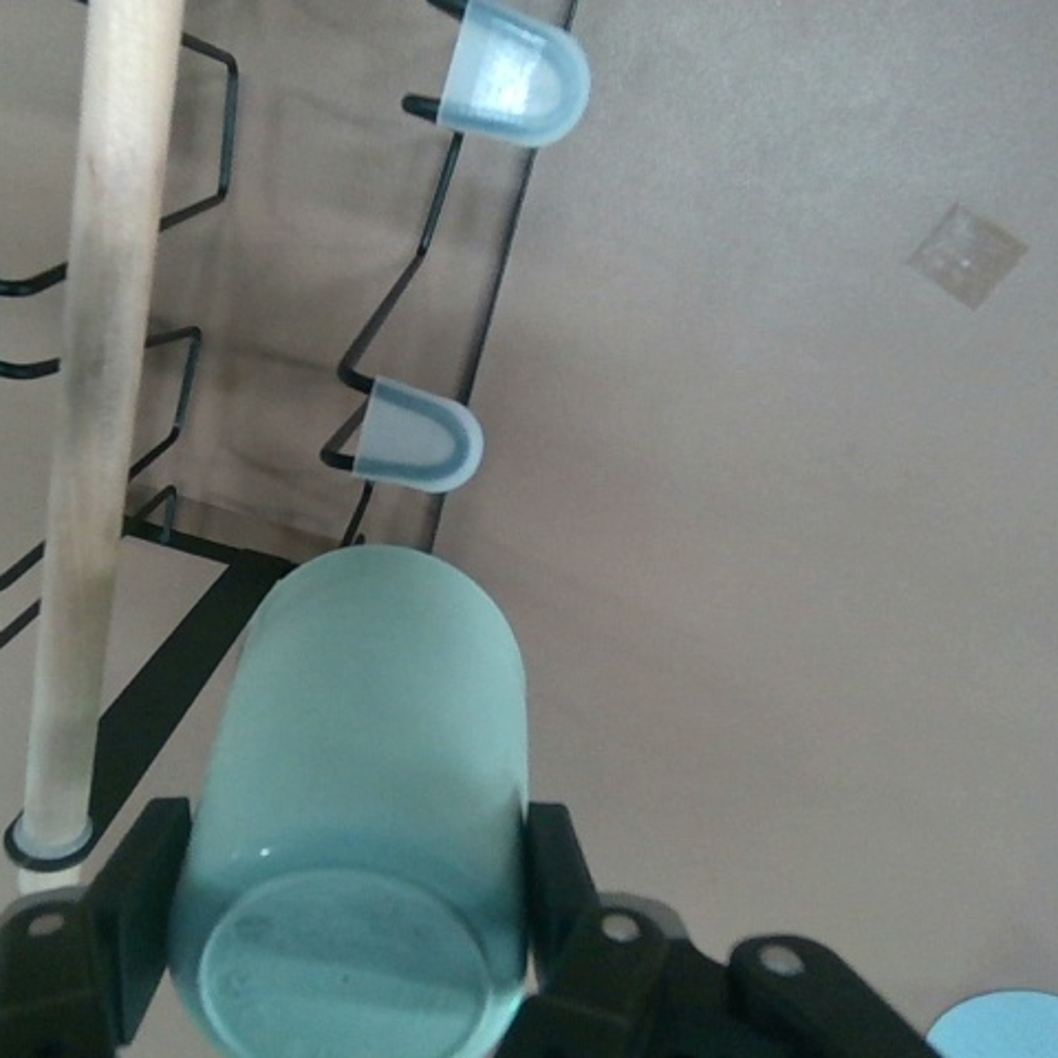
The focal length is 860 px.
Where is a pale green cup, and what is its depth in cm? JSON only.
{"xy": [349, 920], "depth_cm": 12.5}
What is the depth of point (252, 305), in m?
0.316
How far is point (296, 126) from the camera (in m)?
0.291
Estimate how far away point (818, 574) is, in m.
0.325
